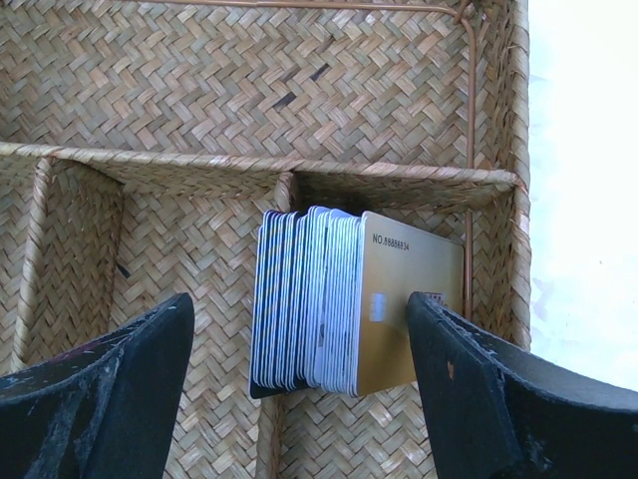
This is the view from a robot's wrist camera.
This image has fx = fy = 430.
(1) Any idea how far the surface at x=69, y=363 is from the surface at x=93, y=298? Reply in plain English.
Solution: The surface at x=69, y=363 and the surface at x=93, y=298 sit about 11.2 cm from each other.
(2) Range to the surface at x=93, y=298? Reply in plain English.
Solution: The image puts the surface at x=93, y=298 at a depth of 18.4 cm.
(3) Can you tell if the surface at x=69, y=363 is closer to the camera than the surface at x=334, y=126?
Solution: Yes.
